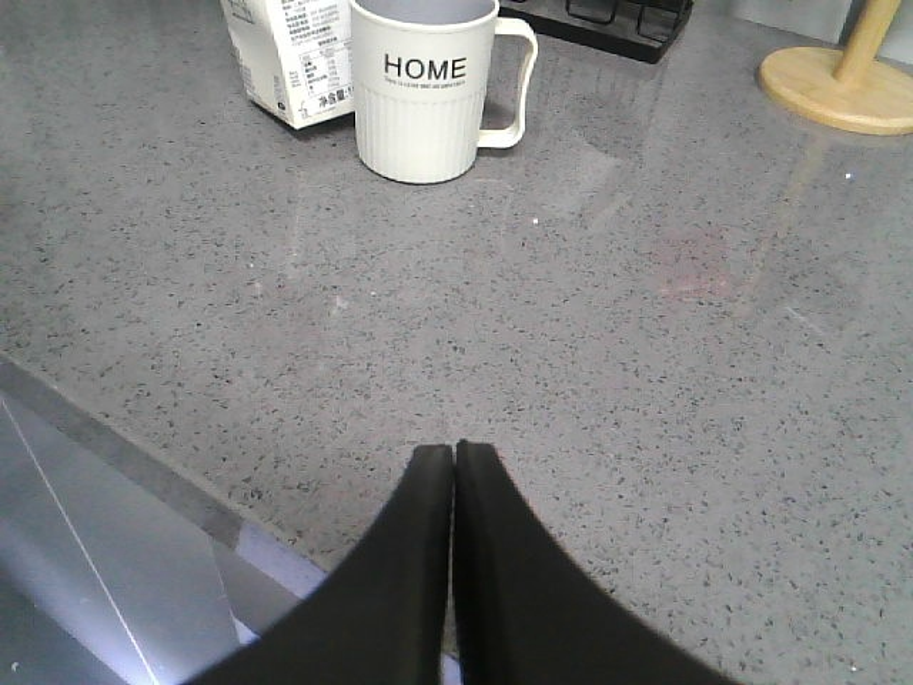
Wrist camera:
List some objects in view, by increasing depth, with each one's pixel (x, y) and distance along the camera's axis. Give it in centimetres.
1. white mug: [420, 67]; 38.0 cm
2. white box: [293, 56]; 40.8 cm
3. wooden paper towel holder: [850, 90]; 56.4 cm

